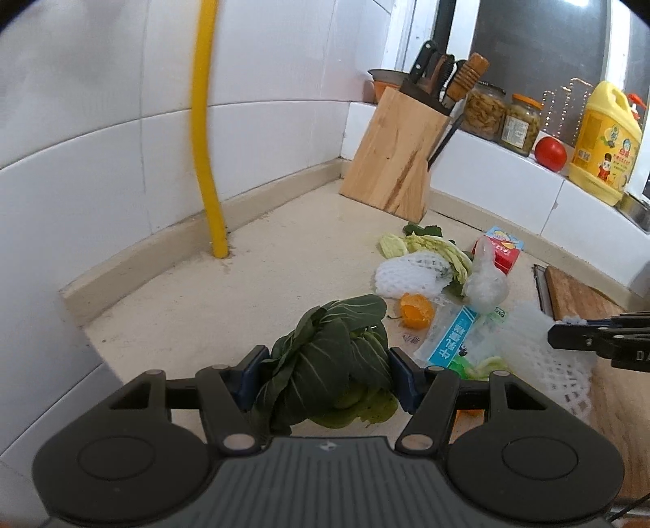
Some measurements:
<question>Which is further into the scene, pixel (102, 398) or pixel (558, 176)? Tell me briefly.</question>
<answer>Pixel (558, 176), I'd say.</answer>
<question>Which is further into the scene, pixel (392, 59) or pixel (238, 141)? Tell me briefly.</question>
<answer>Pixel (392, 59), I'd say.</answer>
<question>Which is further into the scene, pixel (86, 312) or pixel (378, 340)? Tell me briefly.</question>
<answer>Pixel (86, 312), I'd say.</answer>
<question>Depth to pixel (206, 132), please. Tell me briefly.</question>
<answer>About 12 inches from the camera.</answer>
